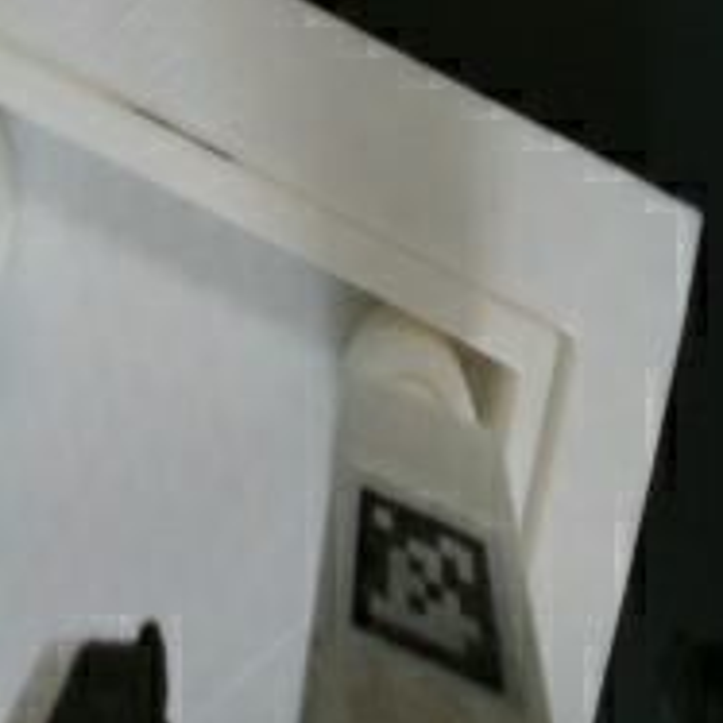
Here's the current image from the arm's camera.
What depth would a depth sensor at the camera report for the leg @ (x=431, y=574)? 8.8 centimeters
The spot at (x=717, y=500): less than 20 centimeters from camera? yes
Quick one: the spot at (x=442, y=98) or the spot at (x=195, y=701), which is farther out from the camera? the spot at (x=195, y=701)
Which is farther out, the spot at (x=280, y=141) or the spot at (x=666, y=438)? the spot at (x=666, y=438)
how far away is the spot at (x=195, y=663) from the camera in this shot 16.5 centimeters
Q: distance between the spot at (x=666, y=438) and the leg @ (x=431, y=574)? 9.3 centimeters
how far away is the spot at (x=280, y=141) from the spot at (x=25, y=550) 9.7 centimeters
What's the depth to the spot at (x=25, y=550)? 16.1 centimeters
